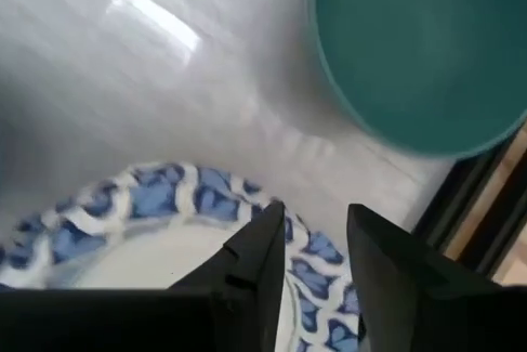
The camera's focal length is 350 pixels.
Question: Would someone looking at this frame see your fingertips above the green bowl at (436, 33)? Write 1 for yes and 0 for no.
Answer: 0.

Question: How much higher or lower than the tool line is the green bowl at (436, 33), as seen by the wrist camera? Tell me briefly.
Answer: You need 5.2 cm up.

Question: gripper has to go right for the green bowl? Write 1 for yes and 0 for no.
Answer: 1

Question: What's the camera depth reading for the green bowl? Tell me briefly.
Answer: 22.6 cm or so.

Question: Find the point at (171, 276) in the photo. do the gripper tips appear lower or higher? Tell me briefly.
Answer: The gripper tips are higher in the photo.

